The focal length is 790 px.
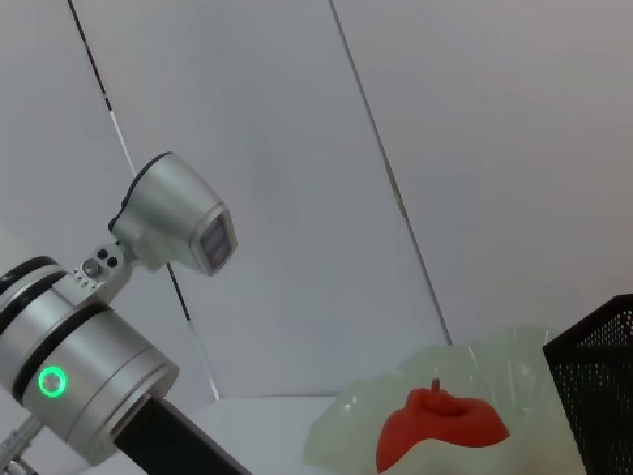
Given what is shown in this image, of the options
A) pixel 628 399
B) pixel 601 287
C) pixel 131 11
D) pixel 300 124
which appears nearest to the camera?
pixel 628 399

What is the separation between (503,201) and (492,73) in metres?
0.10

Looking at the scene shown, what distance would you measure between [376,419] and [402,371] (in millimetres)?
57

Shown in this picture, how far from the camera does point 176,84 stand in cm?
86.2

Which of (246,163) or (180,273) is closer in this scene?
(246,163)

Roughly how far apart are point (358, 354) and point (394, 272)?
0.374 feet

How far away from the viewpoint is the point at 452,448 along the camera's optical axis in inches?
17.36

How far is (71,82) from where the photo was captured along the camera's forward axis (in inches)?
36.42

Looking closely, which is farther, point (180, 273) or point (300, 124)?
point (180, 273)

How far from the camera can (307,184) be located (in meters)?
0.77

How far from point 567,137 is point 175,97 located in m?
0.46

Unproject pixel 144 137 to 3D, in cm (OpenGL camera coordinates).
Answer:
(-20.4, 11.9, -93.7)

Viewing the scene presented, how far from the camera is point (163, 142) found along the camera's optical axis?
2.992ft

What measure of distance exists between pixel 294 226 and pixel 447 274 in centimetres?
18.6

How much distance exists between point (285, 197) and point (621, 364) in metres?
0.48

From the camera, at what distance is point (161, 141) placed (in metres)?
0.92

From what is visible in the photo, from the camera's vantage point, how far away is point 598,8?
0.51m

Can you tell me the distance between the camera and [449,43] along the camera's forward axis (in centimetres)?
60.2

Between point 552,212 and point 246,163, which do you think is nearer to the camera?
point 552,212

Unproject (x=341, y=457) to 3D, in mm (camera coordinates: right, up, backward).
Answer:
(17, -148, -538)

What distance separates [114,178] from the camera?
3.114 feet

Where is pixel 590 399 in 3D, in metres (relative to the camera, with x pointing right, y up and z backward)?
(0.126, -0.074, -0.366)

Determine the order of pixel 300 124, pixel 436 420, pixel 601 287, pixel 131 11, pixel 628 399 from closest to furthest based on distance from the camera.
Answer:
pixel 628 399
pixel 436 420
pixel 601 287
pixel 300 124
pixel 131 11
